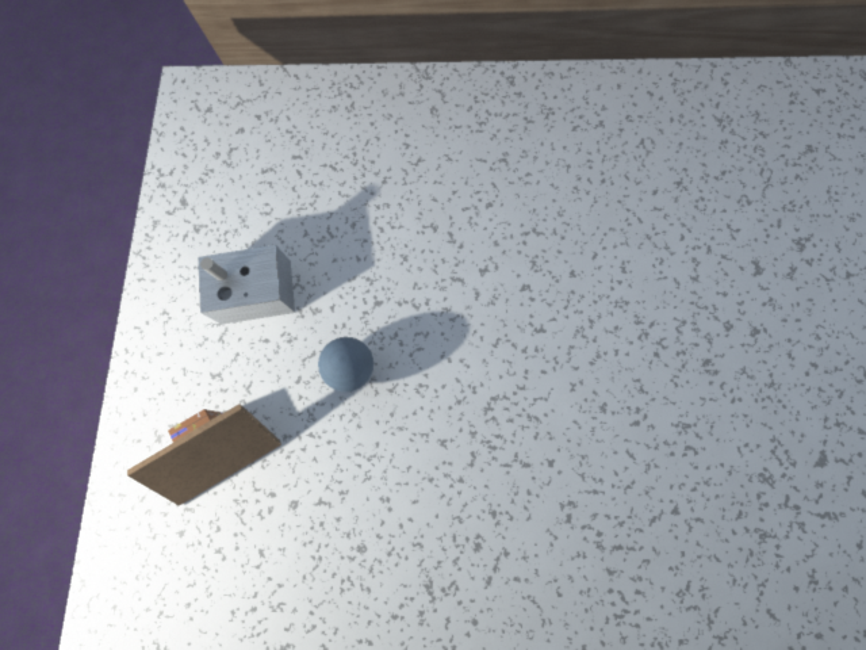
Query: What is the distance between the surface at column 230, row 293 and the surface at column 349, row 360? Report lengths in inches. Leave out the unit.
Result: 7.2
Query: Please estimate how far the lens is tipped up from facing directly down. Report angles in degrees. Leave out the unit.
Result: 14
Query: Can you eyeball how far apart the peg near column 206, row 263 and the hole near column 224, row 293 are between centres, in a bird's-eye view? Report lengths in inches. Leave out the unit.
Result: 1.0
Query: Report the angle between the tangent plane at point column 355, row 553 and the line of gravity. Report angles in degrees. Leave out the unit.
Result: 90
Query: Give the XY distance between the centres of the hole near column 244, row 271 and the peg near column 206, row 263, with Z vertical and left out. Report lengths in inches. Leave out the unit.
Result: 1.1
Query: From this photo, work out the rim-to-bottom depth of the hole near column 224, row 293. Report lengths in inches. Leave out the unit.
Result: 0.6
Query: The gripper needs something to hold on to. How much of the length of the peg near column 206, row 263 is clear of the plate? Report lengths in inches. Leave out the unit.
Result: 1.6
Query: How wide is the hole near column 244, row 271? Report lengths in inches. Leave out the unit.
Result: 0.5
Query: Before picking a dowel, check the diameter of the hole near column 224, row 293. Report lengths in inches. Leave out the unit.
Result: 0.7
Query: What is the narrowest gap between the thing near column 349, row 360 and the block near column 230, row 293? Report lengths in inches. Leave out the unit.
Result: 2.9
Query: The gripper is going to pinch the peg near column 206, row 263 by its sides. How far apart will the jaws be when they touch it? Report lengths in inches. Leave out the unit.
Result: 0.6
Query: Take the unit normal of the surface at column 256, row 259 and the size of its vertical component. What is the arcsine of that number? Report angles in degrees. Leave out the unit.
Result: 90
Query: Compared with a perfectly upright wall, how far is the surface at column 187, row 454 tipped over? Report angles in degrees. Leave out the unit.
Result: 30
